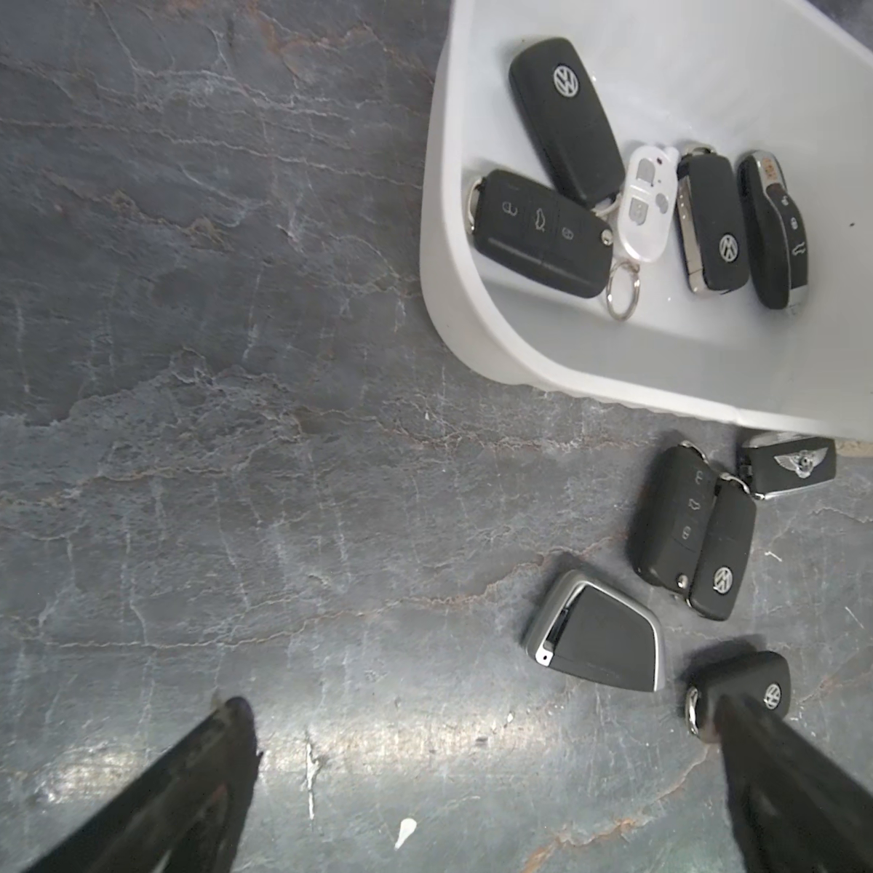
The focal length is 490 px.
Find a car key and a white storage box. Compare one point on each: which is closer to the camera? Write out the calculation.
Car key: pixel (556, 95), depth ≈ 20.3 cm
White storage box: pixel (735, 77), depth ≈ 22.8 cm
Compare the depths: 20.3 < 22.8
Closer: car key
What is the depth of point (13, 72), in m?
0.147
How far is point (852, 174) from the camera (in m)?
0.252
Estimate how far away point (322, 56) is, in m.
0.183
